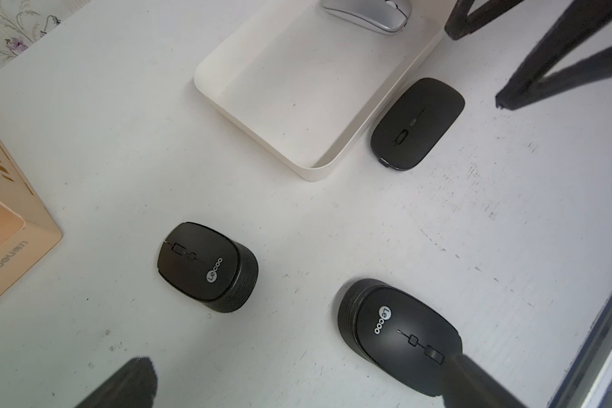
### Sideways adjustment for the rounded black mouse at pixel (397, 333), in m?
Right 0.074 m

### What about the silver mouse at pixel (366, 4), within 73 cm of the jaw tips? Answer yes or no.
Yes

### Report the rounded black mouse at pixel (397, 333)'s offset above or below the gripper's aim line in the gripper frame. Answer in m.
Down 0.103 m

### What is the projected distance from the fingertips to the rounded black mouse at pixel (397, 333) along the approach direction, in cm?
10.1 cm

